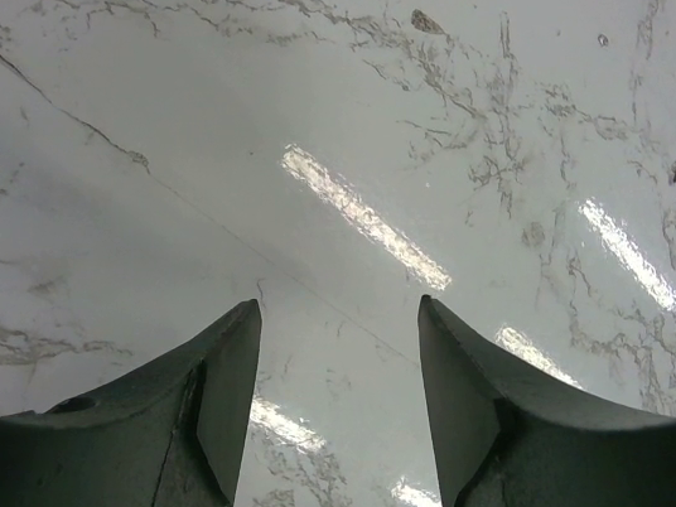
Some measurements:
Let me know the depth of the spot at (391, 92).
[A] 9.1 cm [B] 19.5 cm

[B]

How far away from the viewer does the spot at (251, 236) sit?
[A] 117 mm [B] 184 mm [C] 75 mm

[B]

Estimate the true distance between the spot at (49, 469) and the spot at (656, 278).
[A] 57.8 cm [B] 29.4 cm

[B]

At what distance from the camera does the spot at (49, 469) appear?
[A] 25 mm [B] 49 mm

[B]

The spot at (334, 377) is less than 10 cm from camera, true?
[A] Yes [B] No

[B]

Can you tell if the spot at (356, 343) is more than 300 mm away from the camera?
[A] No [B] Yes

[A]

